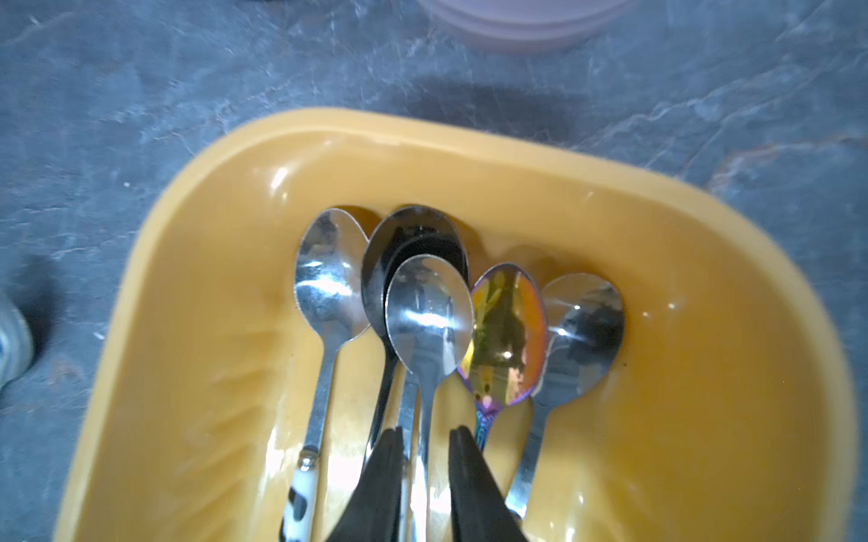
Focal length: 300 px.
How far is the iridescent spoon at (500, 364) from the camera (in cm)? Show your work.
Real size ≈ 6.2 cm
Edge pixels: (490, 427), (518, 267)
Apparent size = sqrt((518 - 490)^2 + (427 - 267)^2) = 162 px
Depth = focal length * real size / apparent size = 300 * 6.2 / 162 = 11.5 cm
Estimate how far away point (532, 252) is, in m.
0.115
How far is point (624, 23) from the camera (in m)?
0.133
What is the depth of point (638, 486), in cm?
10.5
